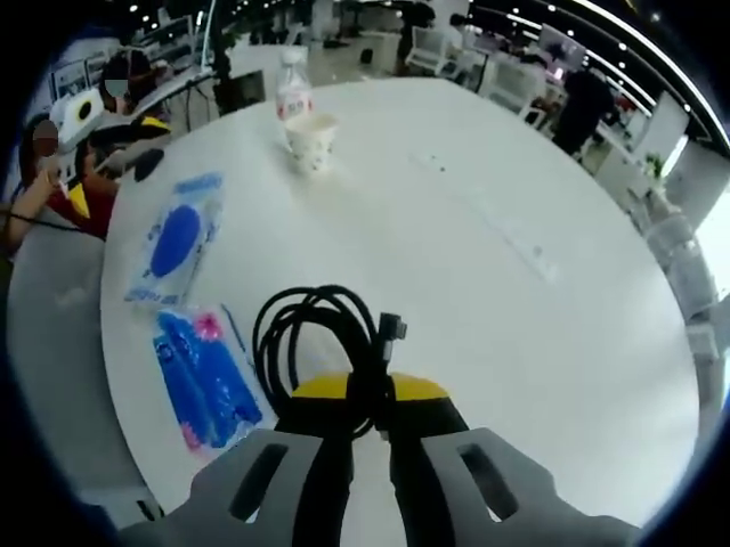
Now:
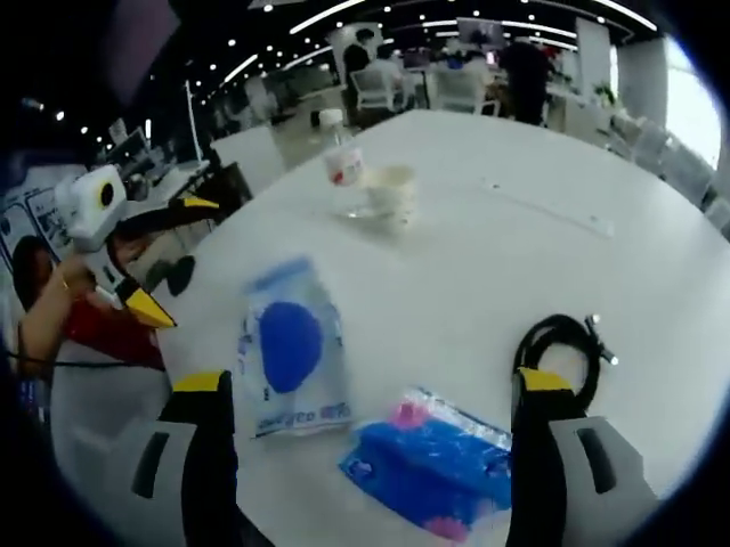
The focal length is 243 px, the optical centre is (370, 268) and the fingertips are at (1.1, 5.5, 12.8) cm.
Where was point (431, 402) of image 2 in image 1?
[226, 323]
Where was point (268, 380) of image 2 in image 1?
[150, 263]
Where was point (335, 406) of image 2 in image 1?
[172, 296]
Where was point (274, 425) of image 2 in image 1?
[135, 296]
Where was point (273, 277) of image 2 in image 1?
[194, 185]
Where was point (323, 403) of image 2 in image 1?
[168, 292]
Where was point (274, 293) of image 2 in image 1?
[186, 198]
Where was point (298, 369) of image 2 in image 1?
[169, 262]
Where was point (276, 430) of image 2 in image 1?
[134, 299]
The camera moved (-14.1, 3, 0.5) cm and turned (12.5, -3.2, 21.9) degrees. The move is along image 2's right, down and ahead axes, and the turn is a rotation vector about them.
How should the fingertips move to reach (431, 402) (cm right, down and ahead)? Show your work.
Same point in image 1: (226, 323)
Lens distortion: too large to triangulate
Depth by eye ≈ 18.3 cm
Right of the camera ≈ 5.3 cm
Down from the camera ≈ 11.7 cm
From the fingertips = (right, down, depth) - fingertips = (5.3, 11.7, 18.3) - (1.1, 5.5, 12.8) = (4.2, 6.2, 5.5) cm
If I closed now, would that point be between the fingertips? no
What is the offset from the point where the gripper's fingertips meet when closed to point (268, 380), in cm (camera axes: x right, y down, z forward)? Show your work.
Same point in image 1: (150, 263)
Lens distortion: too large to triangulate
Depth by eye ≈ 21.9 cm
Right of the camera ≈ -10.7 cm
Down from the camera ≈ 11.7 cm
From the fingertips = (right, down, depth) - fingertips = (-10.7, 11.7, 21.9) - (1.1, 5.5, 12.8) = (-11.8, 6.2, 9.1) cm
If I closed now, would that point be between the fingertips? no
